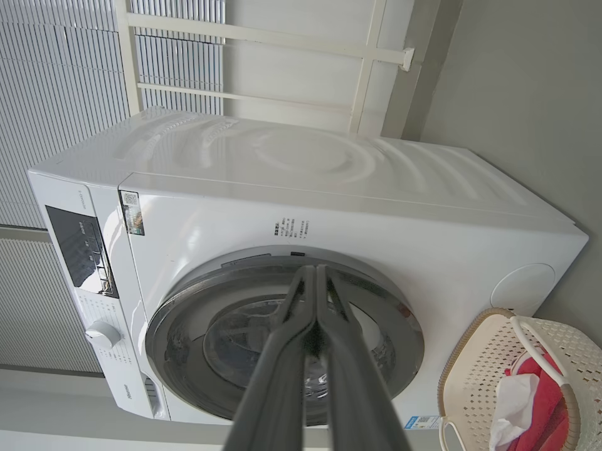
Compute the depth of the machine at pixel column 306, row 188 in camera coordinates. Give it in centimetres. Number only.
47.2

The point at column 37, row 77 or the point at column 508, row 405: which one is farther away from the camera?
point at column 37, row 77

Range to the point at column 93, row 183? Give it in centimetres. Number only.
40.4

Under 100 cm from the camera, the point at column 568, row 45?
yes

Is the distance from the camera to the point at column 17, row 366 smaller than the distance from the camera to the point at column 79, row 235?
no

how far away is the point at column 592, row 319 from the camera in this shot
Give it in centimetres. Number only.
45.1

Between the machine at pixel column 306, row 188 and the point at column 568, row 45, what's the distance? Give it in centimetres. Number only.
58.1

